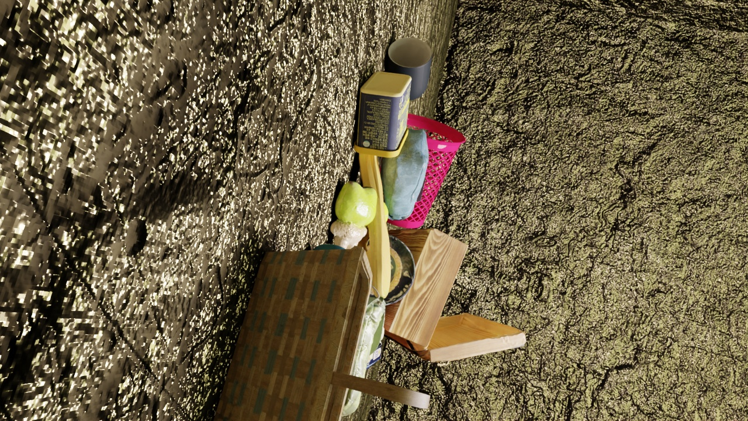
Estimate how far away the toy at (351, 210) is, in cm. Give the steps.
Endpoints: (367, 187), (344, 248)
Physical span ≈ 10.3 cm
Span in the image = √((367 − 344)² + (248 − 187)²) = 65 px
Focal length ≈ 540 px
Depth = focal length × physical span / span in the image = 540 × 10.3 / 65 = 85.6 cm
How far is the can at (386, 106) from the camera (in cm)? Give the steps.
Endpoints: (387, 72), (379, 150)
Physical span ≈ 13.1 cm
Span in the image = √((387 − 379)² + (150 − 72)²) = 78 px
Depth = focal length × physical span / span in the image = 540 × 13.1 / 78 = 90.7 cm
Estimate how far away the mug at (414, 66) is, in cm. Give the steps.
Endpoints: (411, 37), (411, 100)
Physical span ≈ 12.5 cm
Span in the image = 100 − 37 = 63 px
Depth = focal length × physical span / span in the image = 540 × 12.5 / 63 = 107.1 cm
